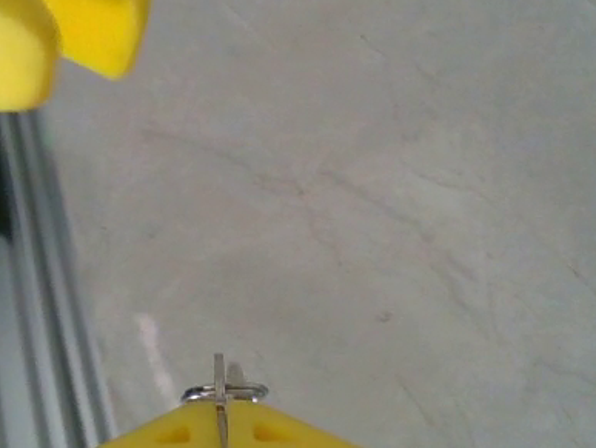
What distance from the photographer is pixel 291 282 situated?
0.34 m

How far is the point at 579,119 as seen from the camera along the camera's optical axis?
1.119 ft

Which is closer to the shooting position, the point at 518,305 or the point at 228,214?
the point at 518,305

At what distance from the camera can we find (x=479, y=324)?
12.36 inches

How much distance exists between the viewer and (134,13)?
8.8 centimetres

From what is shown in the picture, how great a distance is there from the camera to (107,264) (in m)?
0.38

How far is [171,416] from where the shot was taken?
0.09 m

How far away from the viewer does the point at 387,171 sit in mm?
356

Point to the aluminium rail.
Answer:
(28, 300)

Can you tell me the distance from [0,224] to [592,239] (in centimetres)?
36.7

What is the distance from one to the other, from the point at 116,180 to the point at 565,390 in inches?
11.29

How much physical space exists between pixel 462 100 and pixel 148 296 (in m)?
0.22

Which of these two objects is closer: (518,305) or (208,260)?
(518,305)

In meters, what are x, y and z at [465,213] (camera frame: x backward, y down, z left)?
(-0.337, -0.006, -0.088)

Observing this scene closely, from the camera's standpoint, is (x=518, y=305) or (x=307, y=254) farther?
(x=307, y=254)

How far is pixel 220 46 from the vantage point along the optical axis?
16.62 inches

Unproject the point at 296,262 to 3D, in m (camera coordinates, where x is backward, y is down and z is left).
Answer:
(-0.348, 0.022, 0.002)

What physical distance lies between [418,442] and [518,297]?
8.6cm

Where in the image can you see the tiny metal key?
(222, 390)
